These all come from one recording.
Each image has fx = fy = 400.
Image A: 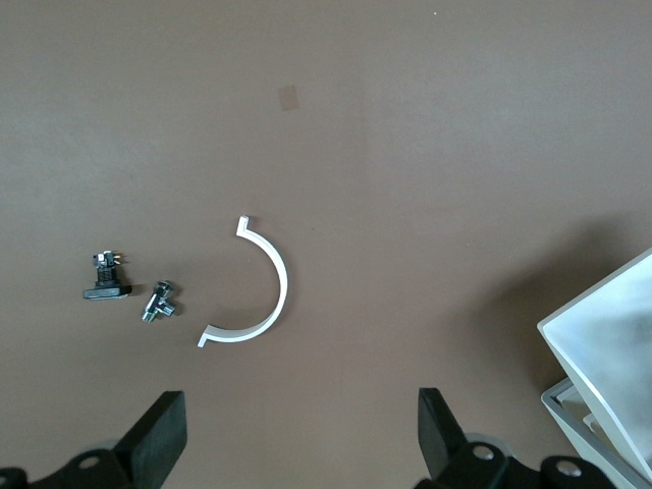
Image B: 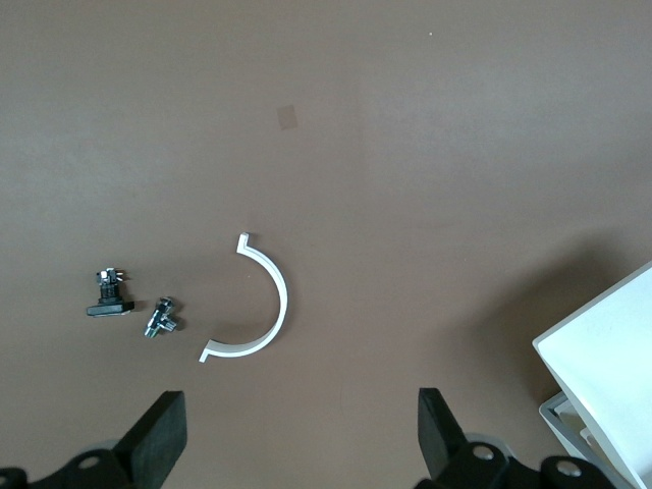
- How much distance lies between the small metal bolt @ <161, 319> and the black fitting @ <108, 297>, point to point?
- roughly 0.080 metres
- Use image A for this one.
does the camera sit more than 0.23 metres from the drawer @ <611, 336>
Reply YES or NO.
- YES
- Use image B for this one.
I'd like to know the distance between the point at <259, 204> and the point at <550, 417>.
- 0.520 metres or so.
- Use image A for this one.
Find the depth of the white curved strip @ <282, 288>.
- 0.556 metres.
